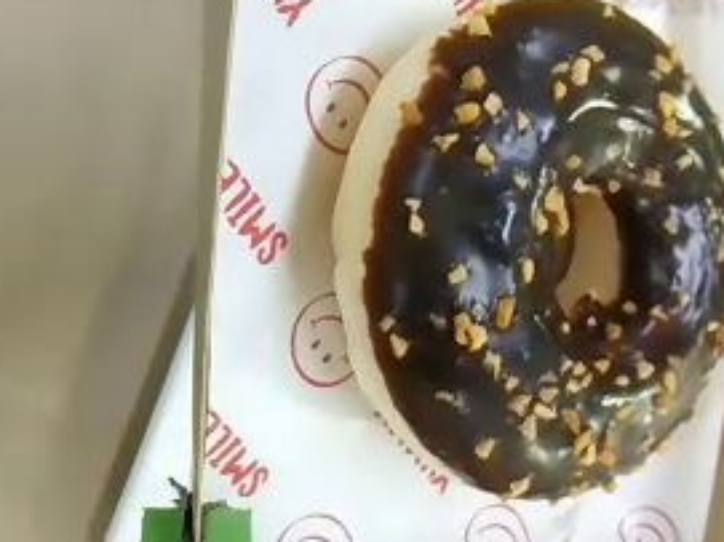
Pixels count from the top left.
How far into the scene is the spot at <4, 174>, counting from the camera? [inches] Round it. 15 in
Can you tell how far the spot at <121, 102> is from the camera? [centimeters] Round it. 41 cm
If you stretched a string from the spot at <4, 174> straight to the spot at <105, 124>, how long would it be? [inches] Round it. 2 in
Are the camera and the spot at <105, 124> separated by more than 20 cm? yes
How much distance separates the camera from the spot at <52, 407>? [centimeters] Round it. 40 cm
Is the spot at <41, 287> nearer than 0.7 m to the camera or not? yes
